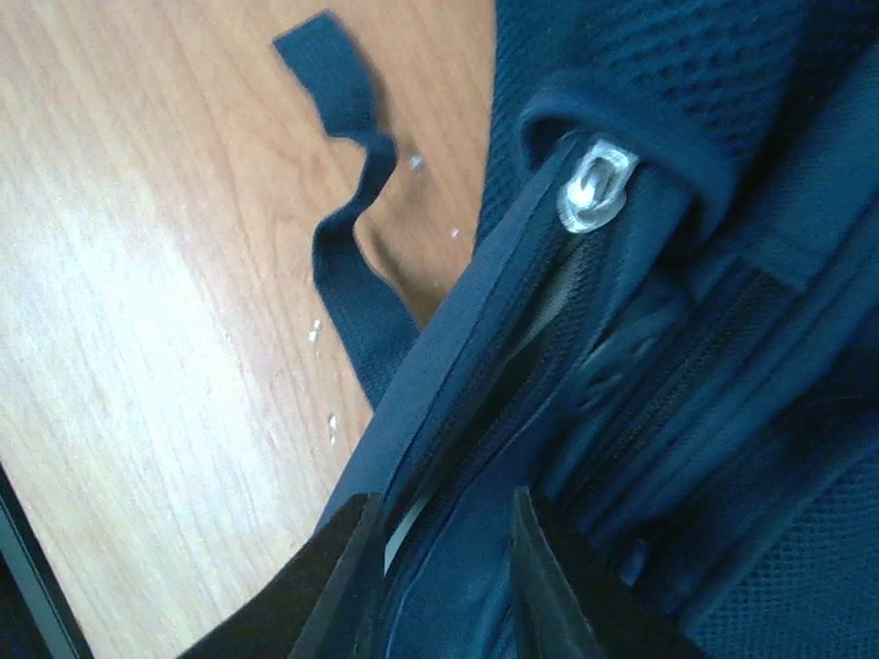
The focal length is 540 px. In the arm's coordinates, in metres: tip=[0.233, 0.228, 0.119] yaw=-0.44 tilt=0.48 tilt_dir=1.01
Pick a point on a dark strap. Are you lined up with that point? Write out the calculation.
Dark strap: at (377, 328)
Spot straight below the gripper: (430, 424)
Error right in the image ≈ -0.018 m
Error up in the image ≈ 0.035 m
Image right, in the arm's axes = (cos(yaw), sin(yaw)) = (cos(-0.44), sin(-0.44)) = (0.905, -0.426)
Image up, in the arm's axes = (-sin(yaw), cos(yaw)) = (0.426, 0.905)
Move = error right × image right + error up × image up = -0.018 × (0.905, -0.426) + 0.035 × (0.426, 0.905) = (-0.001, 0.039) m
Goal = tip + move = (0.233, 0.228) + (-0.001, 0.039) = (0.232, 0.267) m
Distance to move = √((-0.001)² + 0.039²) = 0.039 m
Lined up (within 0.02 m)? 0.039 ≥ 0.02, so no
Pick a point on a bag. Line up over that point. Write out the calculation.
Bag: at (614, 459)
Spot straight below the gripper: (430, 424)
Error right in the image ≈ 0.042 m
Error up in the image ≈ 0.003 m
Image right, in the arm's axes = (cos(yaw), sin(yaw)) = (cos(-0.44), sin(-0.44)) = (0.905, -0.426)
Image up, in the arm's axes = (-sin(yaw), cos(yaw)) = (0.426, 0.905)
Move = error right × image right + error up × image up = 0.042 × (0.905, -0.426) + 0.003 × (0.426, 0.905) = (0.039, -0.015) m
Goal = tip + move = (0.233, 0.228) + (0.039, -0.015) = (0.272, 0.213) m
Distance to move = √(0.039² + (-0.015)²) = 0.042 m
Lined up before the move (within 0.02 m)? 0.042 ≥ 0.02, so no
